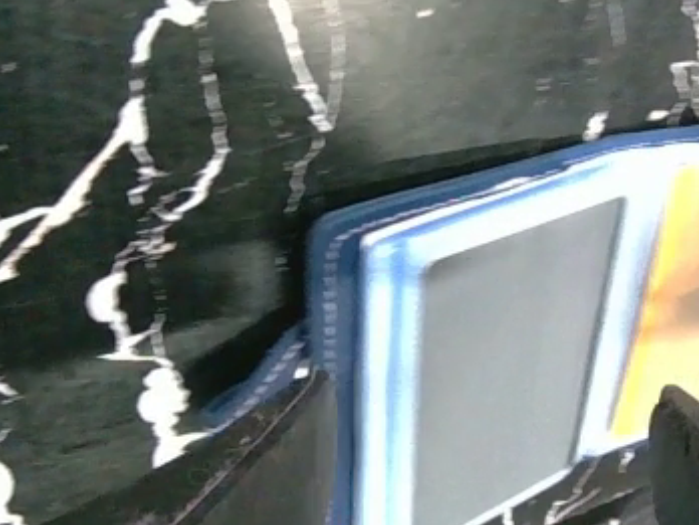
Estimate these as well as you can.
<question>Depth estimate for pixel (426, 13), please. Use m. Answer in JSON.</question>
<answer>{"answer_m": 0.153}</answer>
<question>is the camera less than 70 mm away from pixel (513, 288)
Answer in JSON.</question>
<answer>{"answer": false}</answer>
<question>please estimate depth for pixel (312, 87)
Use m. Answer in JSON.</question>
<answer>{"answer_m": 0.151}</answer>
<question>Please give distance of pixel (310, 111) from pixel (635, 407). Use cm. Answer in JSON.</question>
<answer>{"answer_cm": 13.1}</answer>
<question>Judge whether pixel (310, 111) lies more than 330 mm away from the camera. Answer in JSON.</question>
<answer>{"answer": false}</answer>
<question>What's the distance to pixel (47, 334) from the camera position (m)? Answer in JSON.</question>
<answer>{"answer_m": 0.156}</answer>
